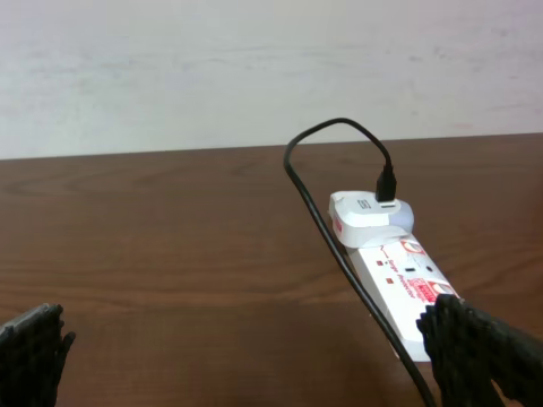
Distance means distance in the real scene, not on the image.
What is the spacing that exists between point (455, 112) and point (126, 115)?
541 mm

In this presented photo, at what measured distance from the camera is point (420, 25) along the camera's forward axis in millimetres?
557

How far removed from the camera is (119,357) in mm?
269

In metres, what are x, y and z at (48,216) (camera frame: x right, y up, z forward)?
(-0.278, -0.016, 0.430)

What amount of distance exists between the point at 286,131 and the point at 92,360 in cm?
45.4

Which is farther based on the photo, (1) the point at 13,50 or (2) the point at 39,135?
(2) the point at 39,135

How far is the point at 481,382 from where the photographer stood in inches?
3.33

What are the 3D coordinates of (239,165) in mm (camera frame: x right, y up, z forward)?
(-50, 57, 552)

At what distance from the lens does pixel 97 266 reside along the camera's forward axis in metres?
0.35

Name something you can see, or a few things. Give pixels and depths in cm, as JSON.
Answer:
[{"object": "socket strip", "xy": [398, 277], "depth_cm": 31.7}, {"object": "pale wall", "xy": [215, 68], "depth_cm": 54.6}]

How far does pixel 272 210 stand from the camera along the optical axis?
1.468 feet

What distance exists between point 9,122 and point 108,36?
217 mm

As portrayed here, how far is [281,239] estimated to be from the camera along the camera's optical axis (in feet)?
1.31

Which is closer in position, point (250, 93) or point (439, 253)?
point (439, 253)

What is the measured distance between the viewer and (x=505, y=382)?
7.4 cm

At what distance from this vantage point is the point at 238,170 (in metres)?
0.54

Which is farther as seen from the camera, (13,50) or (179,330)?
(13,50)

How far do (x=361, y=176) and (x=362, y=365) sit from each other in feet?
0.98
